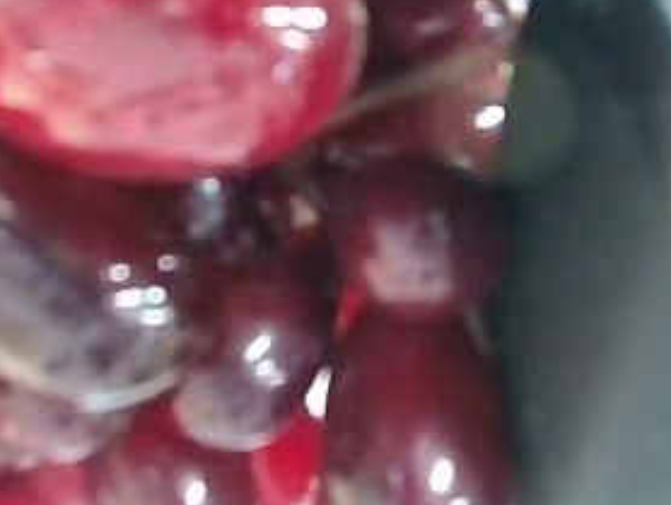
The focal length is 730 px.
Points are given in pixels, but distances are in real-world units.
The estimated distance from pixel x=522, y=78 to pixel x=602, y=462 is thirty-four millimetres.
The estimated depth of pixel x=517, y=42 from the camera is sixty-five millimetres.
In camera coordinates, pixel x=522, y=78 has a depth of sixty-five millimetres.
The straight-line distance between pixel x=517, y=42 and pixel x=650, y=216 is twenty-one millimetres.
From the viewpoint of this photo, pixel x=662, y=356 is fifty-eight millimetres away.
